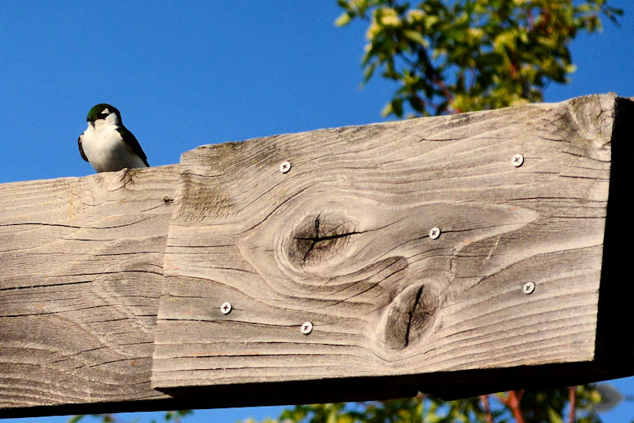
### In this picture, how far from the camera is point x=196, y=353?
approx. 1.52 metres

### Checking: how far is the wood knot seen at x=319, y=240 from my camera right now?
approx. 1.51 metres

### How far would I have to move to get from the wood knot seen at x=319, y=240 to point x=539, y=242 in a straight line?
approx. 0.26 metres

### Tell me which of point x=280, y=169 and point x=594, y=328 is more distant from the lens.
point x=280, y=169

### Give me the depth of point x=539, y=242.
approx. 1.38 metres

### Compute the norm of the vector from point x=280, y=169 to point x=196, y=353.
approx. 0.24 metres

